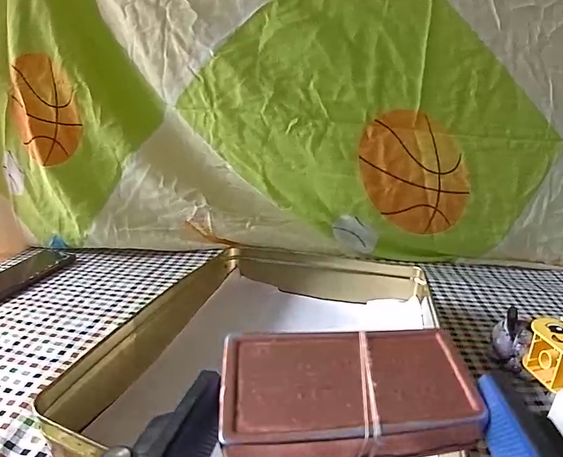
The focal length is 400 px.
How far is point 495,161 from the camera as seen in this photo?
0.47 metres

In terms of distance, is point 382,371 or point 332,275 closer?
point 382,371

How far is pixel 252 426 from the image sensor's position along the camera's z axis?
0.290 ft

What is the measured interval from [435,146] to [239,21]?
11.58 inches

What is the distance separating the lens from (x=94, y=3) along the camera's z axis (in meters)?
0.45

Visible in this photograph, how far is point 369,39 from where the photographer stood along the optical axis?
1.452 feet

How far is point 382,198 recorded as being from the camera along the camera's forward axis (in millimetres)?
488

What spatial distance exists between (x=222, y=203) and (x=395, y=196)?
0.734 feet

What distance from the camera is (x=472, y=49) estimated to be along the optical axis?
1.441ft

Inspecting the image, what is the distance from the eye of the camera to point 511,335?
268 mm

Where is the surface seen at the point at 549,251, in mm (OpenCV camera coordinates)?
(403, 26, 501)

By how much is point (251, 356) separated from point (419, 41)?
466 millimetres

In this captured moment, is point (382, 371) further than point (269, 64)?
No

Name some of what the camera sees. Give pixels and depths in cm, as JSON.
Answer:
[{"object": "flat brown case", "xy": [349, 387], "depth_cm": 9.9}, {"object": "gold tin", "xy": [123, 361], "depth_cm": 22.7}]

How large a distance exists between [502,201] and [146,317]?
465 mm

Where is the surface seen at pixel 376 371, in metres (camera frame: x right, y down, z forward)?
(0.026, 0.040, 0.104)

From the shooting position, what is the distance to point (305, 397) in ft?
0.32
